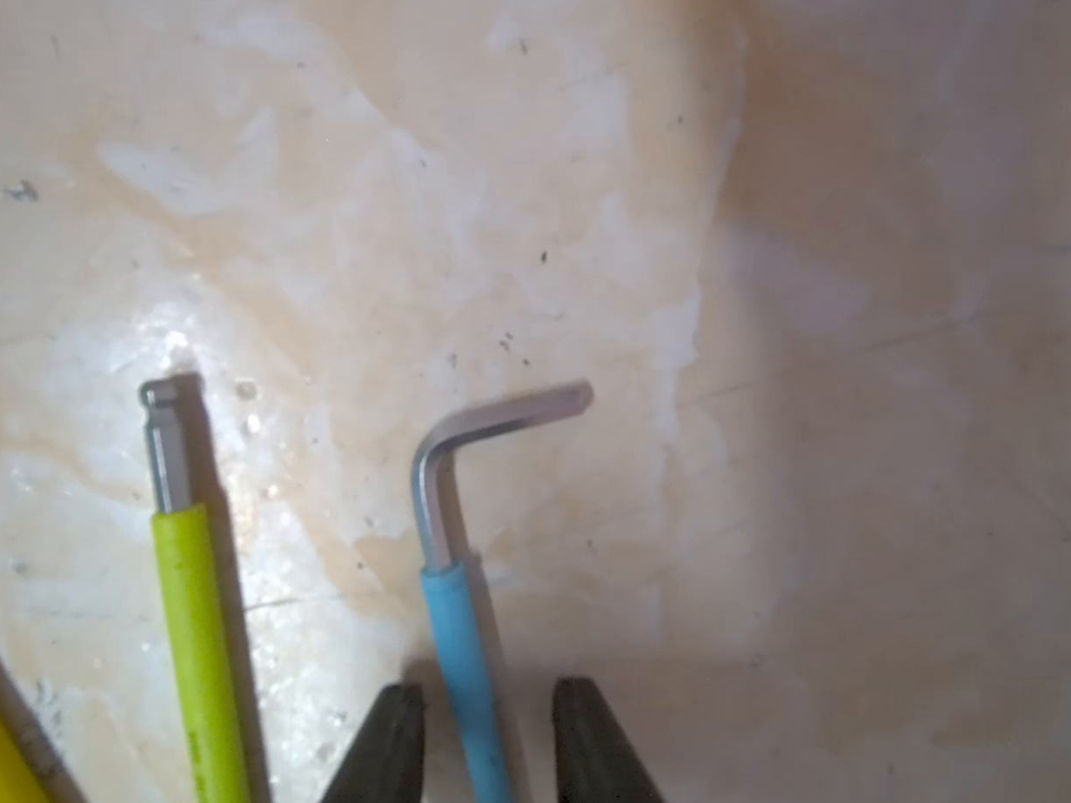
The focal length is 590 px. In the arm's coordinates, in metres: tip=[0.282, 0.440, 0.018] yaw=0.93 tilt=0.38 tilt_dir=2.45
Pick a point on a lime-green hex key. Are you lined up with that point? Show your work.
Lime-green hex key: pixel (182, 518)
Spot straight below the gripper: (481, 731)
Offset right in the picture ~ -0.045 m
Offset up in the picture ~ 0.034 m
Picture right, in the arm's axes = (cos(yaw), sin(yaw)) = (cos(0.93), sin(0.93)) = (0.598, 0.802)
Picture up, in the arm's axes = (-sin(yaw), cos(yaw)) = (-0.802, 0.598)
Move = offset right * picture right + offset up * picture up = -0.045 * (0.598, 0.802) + 0.034 * (-0.802, 0.598) = (-0.054, -0.016) m
Goal = tip + move = (0.282, 0.440) + (-0.054, -0.016) = (0.228, 0.424) m
Distance to move = sqrt((-0.054)**2 + (-0.016)**2) = 0.056 m
Lined up (within 0.02 m)? 0.056 >= 0.02, so no
